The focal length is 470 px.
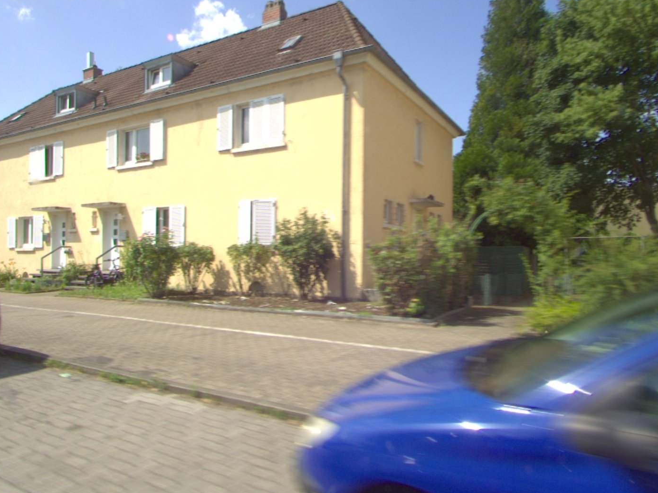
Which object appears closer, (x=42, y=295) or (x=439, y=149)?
(x=42, y=295)

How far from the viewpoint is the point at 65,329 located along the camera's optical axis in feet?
26.8

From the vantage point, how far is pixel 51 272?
19032 millimetres

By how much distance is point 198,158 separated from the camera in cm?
1499

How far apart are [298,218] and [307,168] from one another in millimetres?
1368

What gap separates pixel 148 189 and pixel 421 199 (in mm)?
9427

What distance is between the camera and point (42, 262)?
19.5 m

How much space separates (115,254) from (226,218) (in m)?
5.82

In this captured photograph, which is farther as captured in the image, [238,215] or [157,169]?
[157,169]

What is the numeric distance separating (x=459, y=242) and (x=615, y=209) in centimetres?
1769

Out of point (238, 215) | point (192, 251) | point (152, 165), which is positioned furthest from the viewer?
point (152, 165)

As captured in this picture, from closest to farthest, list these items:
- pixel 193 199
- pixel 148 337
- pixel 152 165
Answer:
pixel 148 337 < pixel 193 199 < pixel 152 165

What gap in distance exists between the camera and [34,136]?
1975cm

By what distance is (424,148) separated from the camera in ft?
52.8

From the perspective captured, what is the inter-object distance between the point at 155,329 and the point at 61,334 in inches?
58.9

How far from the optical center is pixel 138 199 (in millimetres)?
16411

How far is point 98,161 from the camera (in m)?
17.7

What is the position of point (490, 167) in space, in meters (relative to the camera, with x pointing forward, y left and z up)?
(20.46, -7.03, 3.31)

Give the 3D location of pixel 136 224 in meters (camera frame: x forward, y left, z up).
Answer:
(16.49, 6.87, 0.75)

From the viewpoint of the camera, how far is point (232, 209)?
1423 centimetres

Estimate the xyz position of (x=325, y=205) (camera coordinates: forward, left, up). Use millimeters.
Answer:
(12532, 112, 1057)

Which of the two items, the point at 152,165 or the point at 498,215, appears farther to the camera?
the point at 152,165

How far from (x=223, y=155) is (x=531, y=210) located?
9046 mm
